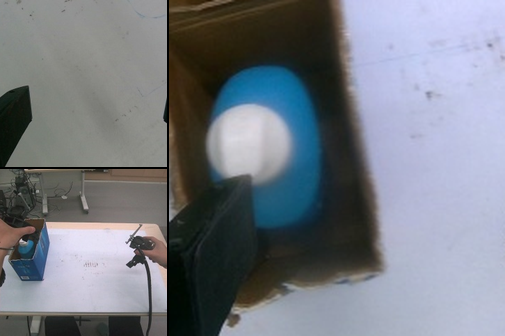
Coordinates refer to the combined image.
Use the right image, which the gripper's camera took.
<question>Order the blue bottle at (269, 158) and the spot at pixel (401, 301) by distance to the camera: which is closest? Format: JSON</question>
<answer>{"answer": "blue bottle at (269, 158)"}</answer>
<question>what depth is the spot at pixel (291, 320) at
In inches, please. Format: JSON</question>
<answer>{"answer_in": 13.1}</answer>
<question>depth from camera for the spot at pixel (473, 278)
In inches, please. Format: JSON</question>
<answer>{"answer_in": 13.0}</answer>
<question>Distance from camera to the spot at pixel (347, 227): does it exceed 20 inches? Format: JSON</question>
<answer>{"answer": false}</answer>
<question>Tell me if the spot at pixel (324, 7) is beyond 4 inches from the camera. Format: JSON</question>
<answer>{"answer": true}</answer>
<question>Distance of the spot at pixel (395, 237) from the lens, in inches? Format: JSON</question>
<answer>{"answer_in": 13.2}</answer>
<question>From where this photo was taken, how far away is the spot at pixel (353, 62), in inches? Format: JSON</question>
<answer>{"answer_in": 13.6}</answer>
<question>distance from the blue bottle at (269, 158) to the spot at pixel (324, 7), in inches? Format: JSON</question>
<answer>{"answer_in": 4.5}</answer>
